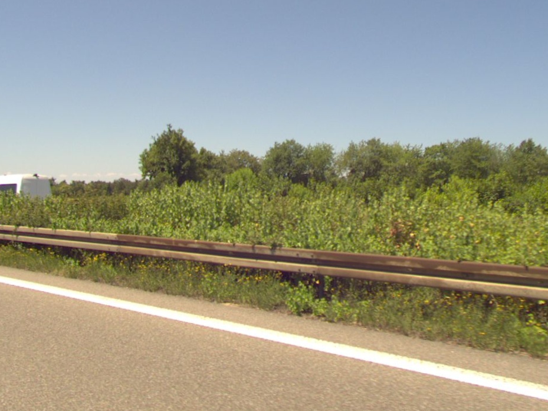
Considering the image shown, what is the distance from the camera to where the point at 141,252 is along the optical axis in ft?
30.3

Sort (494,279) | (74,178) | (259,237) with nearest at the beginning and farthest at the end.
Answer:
(494,279)
(259,237)
(74,178)

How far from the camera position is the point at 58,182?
90.5 feet

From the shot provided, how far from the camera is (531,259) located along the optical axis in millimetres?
5955

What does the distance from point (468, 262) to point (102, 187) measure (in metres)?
8.59

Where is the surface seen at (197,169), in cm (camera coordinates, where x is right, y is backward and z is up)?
(-921, -6952, 421)

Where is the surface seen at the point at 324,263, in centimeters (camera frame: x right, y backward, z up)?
(61, -721, -68)

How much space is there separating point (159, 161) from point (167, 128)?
3.81 m

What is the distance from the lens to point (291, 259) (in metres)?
7.45

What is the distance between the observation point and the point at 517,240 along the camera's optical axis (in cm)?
637

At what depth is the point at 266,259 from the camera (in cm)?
773

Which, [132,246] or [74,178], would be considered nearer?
[132,246]

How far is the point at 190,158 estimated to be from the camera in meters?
71.0

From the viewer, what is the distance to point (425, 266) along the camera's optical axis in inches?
251

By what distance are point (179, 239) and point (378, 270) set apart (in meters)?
3.89

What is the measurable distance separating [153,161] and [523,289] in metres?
61.3

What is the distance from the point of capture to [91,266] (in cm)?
1185

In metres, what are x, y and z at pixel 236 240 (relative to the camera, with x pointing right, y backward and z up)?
(-0.52, -8.06, -0.46)

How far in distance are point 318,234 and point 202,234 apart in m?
1.79

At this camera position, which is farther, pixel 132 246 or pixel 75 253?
pixel 75 253

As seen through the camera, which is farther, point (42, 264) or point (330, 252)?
point (42, 264)

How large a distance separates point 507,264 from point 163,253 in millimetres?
5029

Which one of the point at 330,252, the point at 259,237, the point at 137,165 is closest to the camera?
the point at 330,252
